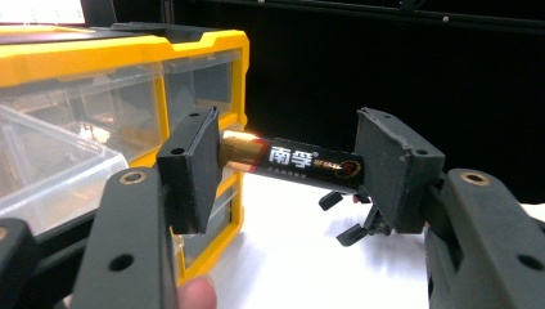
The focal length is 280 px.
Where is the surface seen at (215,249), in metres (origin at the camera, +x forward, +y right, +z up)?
(0.410, -0.084, -0.139)

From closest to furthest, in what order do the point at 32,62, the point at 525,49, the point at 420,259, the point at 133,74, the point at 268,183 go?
the point at 32,62
the point at 133,74
the point at 420,259
the point at 268,183
the point at 525,49

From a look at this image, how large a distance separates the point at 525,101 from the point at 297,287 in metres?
1.106

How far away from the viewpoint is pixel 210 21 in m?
1.349

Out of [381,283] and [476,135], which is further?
[476,135]

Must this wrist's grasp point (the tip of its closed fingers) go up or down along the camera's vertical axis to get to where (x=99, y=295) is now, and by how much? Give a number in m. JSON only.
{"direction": "down", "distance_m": 0.028}

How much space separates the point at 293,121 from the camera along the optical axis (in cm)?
135.9

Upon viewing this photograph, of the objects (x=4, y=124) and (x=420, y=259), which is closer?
(x=4, y=124)

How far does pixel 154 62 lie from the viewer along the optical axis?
0.738 feet

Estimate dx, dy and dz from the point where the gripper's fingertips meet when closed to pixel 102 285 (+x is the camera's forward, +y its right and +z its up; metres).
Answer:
(-0.059, -0.034, -0.027)

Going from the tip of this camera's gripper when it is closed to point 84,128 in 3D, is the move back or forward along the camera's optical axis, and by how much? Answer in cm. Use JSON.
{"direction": "forward", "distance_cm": 8.7}

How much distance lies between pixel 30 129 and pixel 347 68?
1185 millimetres

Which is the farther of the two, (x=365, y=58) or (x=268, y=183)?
(x=365, y=58)

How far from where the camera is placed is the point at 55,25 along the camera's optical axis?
55.34 inches

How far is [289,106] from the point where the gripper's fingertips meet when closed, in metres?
1.252

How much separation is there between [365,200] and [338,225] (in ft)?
0.237

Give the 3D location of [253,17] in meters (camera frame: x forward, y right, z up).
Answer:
(1.265, -0.083, 0.623)

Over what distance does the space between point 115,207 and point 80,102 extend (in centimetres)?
15.7

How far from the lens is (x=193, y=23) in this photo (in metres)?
1.376

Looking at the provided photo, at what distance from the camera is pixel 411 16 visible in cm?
99.9

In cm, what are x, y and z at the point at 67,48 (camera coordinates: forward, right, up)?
(16.8, -12.4, 6.4)

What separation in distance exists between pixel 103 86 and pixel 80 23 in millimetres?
1713

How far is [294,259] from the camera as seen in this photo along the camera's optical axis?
0.435 metres

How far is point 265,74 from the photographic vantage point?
52.45 inches

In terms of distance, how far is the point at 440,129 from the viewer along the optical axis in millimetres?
1114

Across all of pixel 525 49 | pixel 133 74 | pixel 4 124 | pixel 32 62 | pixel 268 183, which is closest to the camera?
pixel 4 124

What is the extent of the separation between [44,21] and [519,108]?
2.109m
